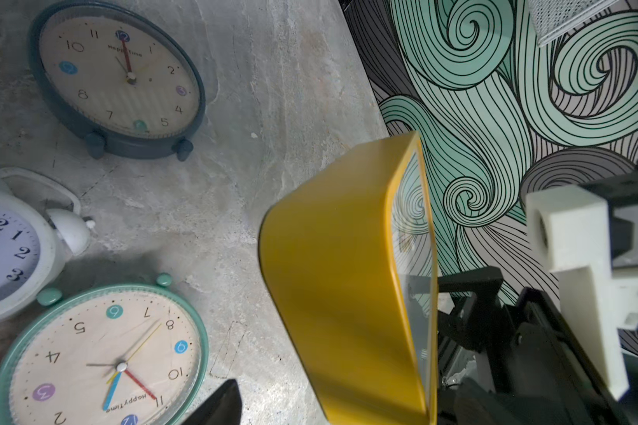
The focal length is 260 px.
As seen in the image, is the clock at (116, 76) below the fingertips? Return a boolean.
false
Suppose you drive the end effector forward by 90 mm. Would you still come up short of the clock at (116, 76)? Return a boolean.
true
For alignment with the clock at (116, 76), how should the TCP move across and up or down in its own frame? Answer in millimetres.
left 215, up 104
